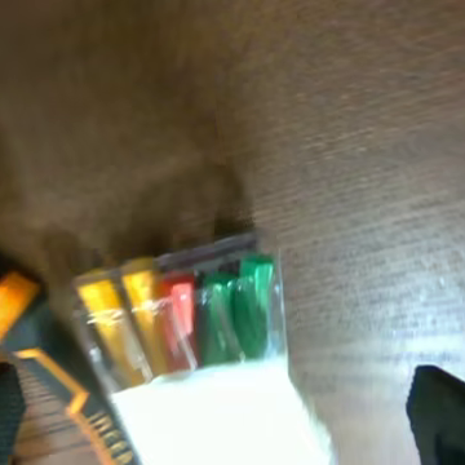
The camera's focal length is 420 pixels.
Q: The orange-and-black tool handle seen at (40, 342): left or right of the hand? Tell me briefly.
A: Left!
Q: Measured only along the gripper's pointing direction, how far away from the fingertips is the orange-and-black tool handle seen at (40, 342)? (in centimeters) Roughly is fine. Tell me briefly.
A: Around 4 cm to go.
